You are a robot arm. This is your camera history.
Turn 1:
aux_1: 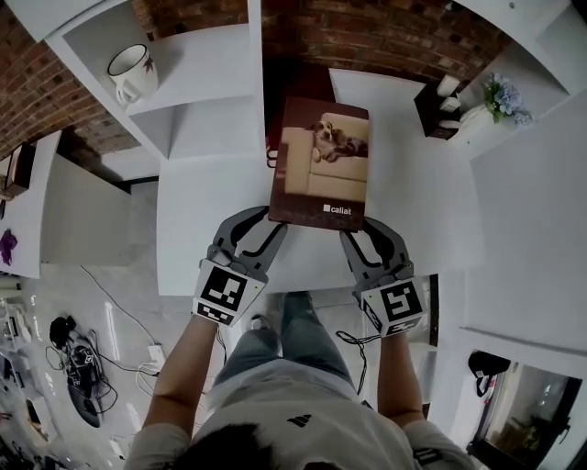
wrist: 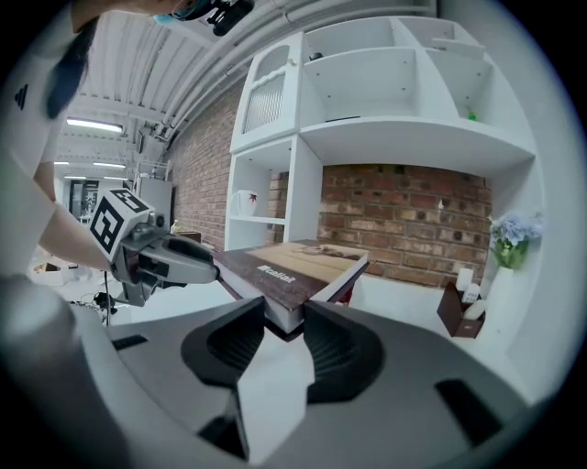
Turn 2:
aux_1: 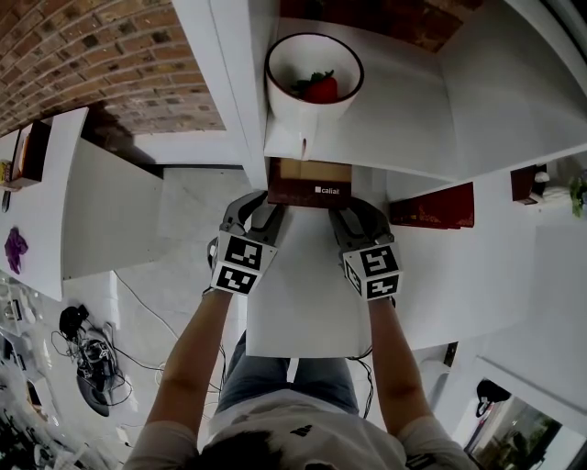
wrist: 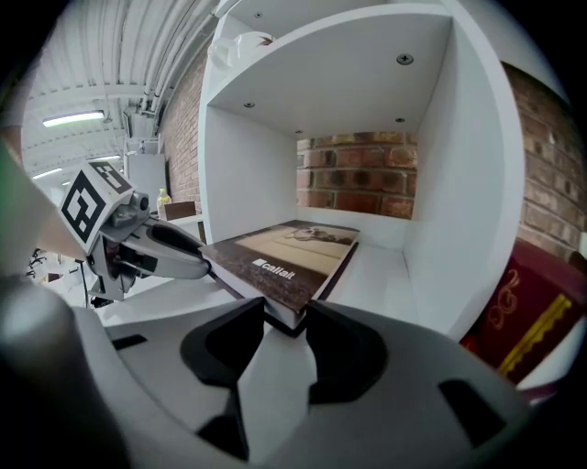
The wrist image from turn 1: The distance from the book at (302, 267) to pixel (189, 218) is 180.7 cm.
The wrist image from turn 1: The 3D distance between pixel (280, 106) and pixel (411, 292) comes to 77.2 cm.
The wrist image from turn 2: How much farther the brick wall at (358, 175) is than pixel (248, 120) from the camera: 13.5 cm.
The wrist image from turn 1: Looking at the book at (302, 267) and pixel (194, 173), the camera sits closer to the book at (302, 267).
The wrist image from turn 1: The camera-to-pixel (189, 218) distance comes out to 146.4 cm.
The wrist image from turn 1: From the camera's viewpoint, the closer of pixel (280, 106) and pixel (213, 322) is pixel (213, 322).
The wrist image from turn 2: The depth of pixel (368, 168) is 29.7 cm.
